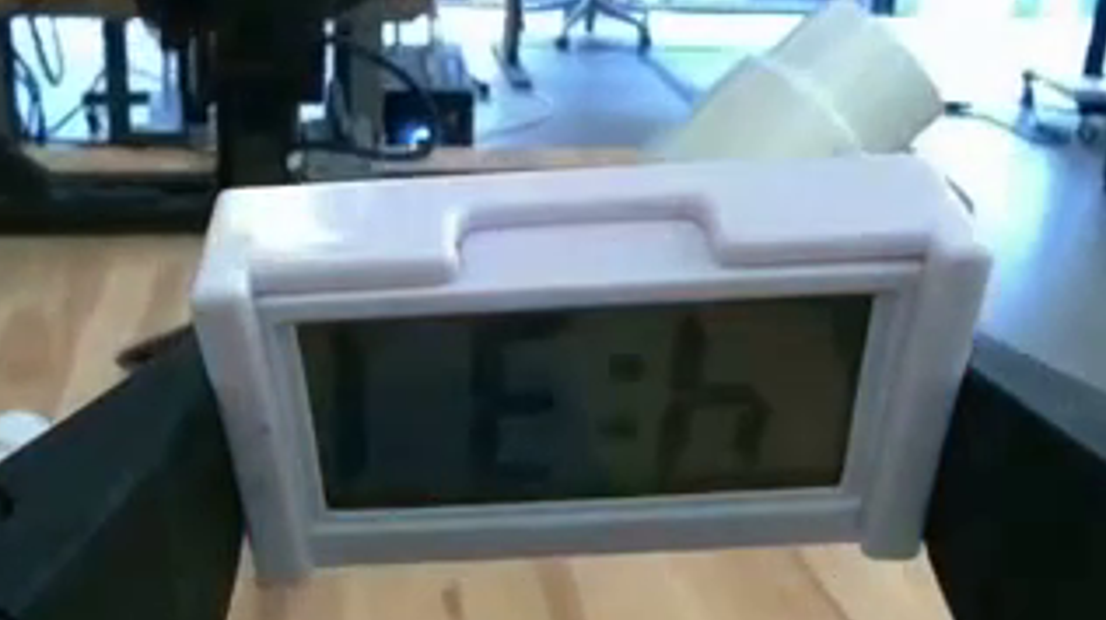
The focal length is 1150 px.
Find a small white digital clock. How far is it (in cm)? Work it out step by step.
Pixel: (579, 359)
Opposite edges: (214, 382), (969, 352)
Apparent size = sqrt((969 - 214)^2 + (382 - 352)^2) = 756 px
Physical size: about 6.3 cm
Distance = focal length * physical size / apparent size = 1150 * 6.3 / 756 = 9.6 cm
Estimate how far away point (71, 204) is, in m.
0.737
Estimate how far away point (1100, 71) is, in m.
3.830
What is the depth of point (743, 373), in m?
0.100
